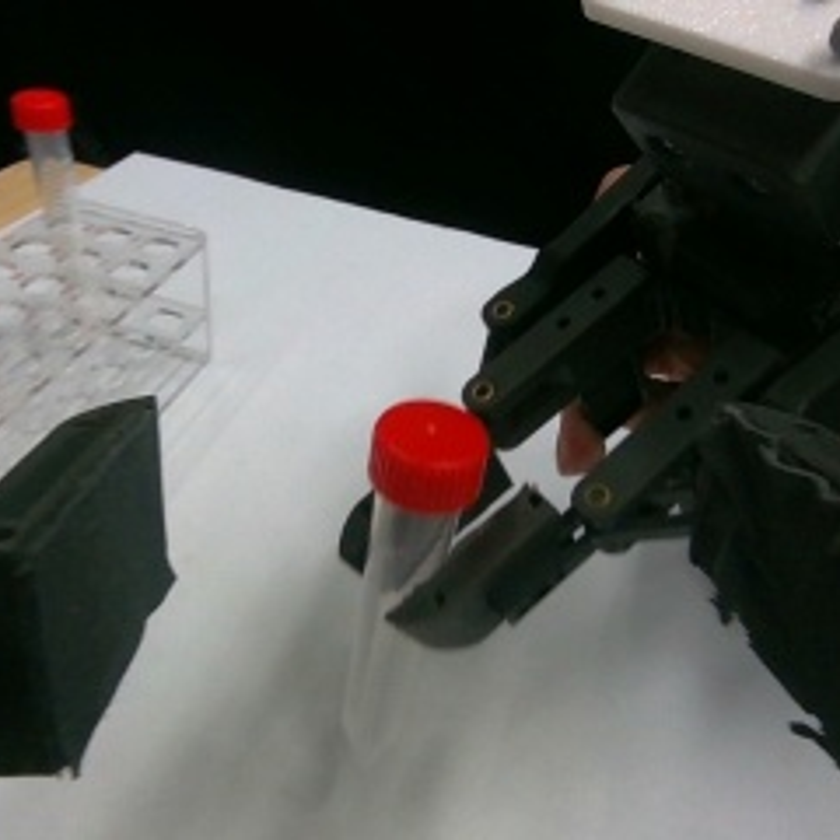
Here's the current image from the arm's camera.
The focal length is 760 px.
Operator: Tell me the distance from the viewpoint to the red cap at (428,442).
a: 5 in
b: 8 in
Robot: a
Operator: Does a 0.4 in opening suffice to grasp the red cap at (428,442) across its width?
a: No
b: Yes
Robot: a
